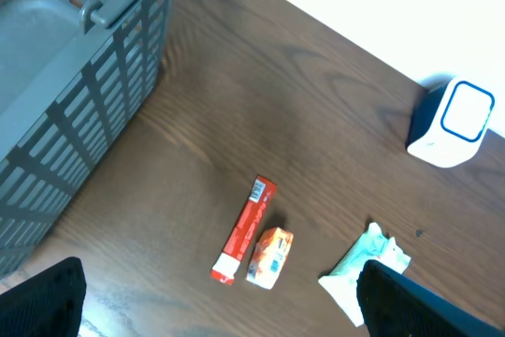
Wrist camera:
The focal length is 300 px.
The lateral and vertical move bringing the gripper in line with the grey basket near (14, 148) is 13 centimetres to the left and 0 centimetres up.
